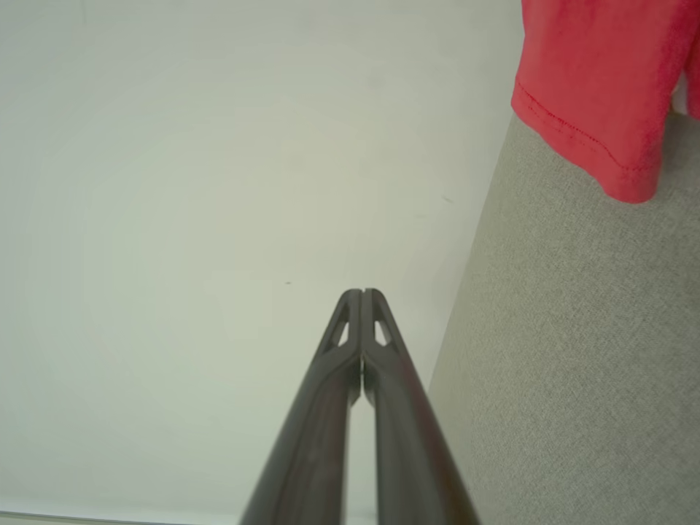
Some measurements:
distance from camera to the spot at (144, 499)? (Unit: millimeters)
Looks like 863 millimeters.
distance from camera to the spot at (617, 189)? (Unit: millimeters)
Looks like 139 millimeters.
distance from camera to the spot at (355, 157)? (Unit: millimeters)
Looks like 513 millimeters.
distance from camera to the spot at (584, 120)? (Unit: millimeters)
Looks like 151 millimeters.
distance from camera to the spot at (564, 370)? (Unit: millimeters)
Looks like 203 millimeters.
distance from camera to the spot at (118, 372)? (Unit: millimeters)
Looks like 729 millimeters.
